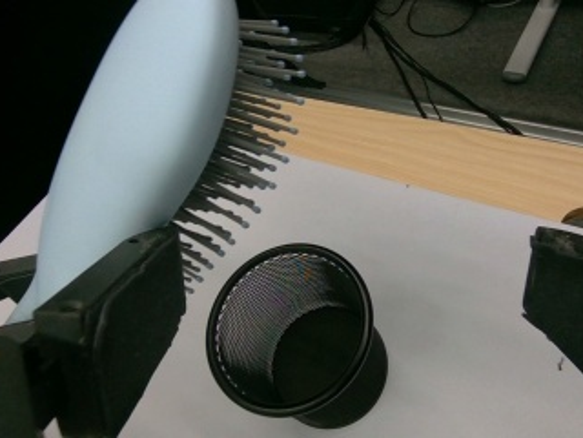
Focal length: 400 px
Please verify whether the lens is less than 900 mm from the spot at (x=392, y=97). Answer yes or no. no
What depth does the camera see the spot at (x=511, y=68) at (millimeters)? 1181 mm
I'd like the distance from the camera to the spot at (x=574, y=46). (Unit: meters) 1.199 m
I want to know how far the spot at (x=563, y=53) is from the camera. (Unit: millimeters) 1198 mm
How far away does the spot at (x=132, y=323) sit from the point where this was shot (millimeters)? 70 mm
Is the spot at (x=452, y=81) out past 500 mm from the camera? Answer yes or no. yes
